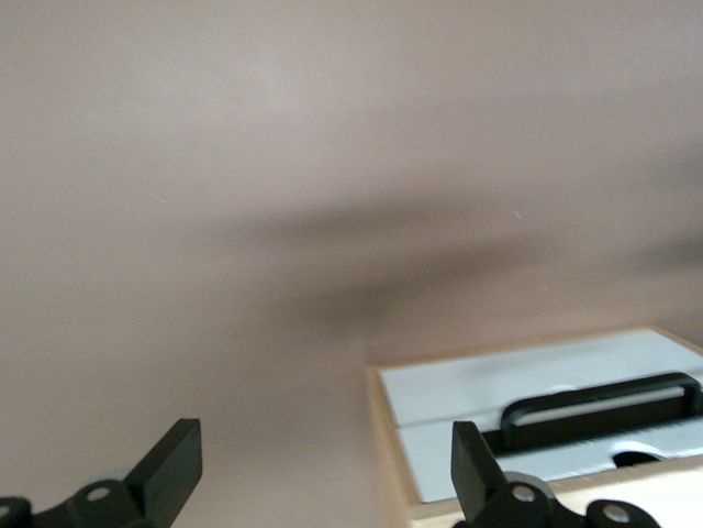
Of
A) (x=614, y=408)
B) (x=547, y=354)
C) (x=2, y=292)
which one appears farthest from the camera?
(x=547, y=354)

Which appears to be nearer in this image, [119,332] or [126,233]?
[126,233]

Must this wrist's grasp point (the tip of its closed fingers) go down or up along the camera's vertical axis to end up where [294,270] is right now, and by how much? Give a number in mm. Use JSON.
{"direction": "up", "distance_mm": 61}

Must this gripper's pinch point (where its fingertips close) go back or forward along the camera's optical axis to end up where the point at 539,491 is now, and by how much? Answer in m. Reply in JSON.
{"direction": "back", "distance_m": 0.060}

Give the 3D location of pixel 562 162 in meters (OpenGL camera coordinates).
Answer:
(0.211, 0.108, -0.430)

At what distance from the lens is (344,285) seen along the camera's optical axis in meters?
0.438

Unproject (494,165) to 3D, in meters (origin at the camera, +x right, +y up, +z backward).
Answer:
(0.139, 0.102, -0.421)

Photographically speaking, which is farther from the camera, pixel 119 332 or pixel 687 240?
pixel 687 240

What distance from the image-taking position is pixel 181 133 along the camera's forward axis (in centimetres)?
37.2

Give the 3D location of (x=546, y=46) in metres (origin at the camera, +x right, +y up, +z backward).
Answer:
(0.179, 0.207, -0.393)

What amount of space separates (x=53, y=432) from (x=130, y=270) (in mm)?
200

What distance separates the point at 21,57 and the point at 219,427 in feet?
1.257

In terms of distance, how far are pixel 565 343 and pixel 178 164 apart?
0.446 metres

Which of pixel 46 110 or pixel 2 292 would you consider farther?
pixel 2 292

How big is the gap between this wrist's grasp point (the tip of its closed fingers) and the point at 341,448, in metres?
0.363

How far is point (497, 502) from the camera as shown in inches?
3.98

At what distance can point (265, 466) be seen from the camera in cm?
48.8

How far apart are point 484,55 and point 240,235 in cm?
28.3

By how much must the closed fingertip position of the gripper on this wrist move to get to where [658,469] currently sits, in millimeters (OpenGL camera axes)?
(220, -76, -128)

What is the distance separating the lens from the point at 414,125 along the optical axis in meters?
0.399

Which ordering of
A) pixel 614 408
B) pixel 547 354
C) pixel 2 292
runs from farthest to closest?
1. pixel 547 354
2. pixel 2 292
3. pixel 614 408

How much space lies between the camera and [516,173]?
0.427m

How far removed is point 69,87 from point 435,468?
1.380 feet

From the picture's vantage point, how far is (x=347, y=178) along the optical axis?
405mm

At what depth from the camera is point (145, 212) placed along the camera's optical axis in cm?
38.8

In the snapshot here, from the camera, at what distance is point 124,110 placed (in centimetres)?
36.0

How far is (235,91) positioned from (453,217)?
236 mm
